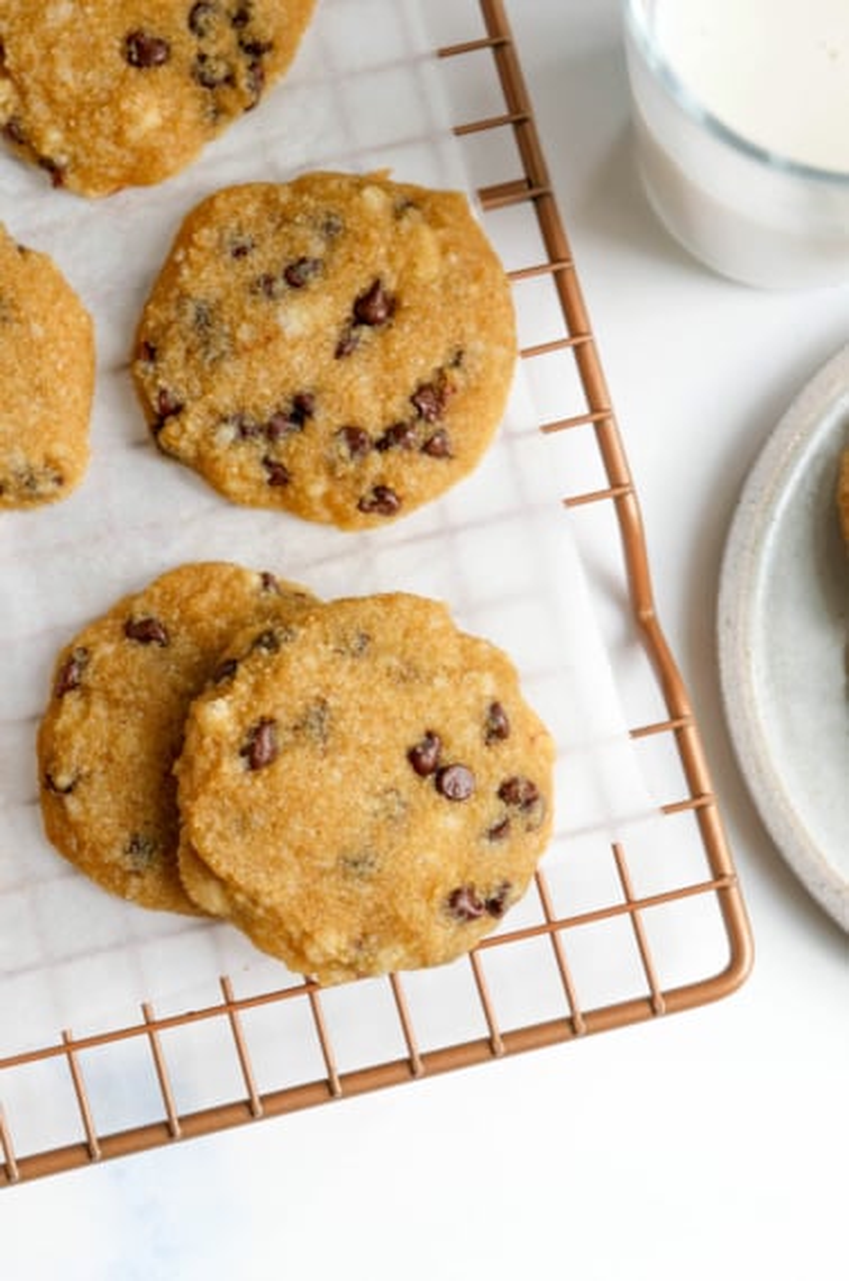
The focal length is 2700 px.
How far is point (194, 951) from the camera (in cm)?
54.7
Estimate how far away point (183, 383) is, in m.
0.54
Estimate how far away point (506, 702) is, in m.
0.54
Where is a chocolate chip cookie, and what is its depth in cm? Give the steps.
Pixel: (364, 787)
Opposite edges: (248, 931), (486, 643)
Apparent size = √((486 - 248)² + (931 - 643)²) = 374 px
Physical size ≈ 7.3 cm
Depth = focal length × physical size / apparent size = 2700 × 7.3 / 374 = 52.7 cm
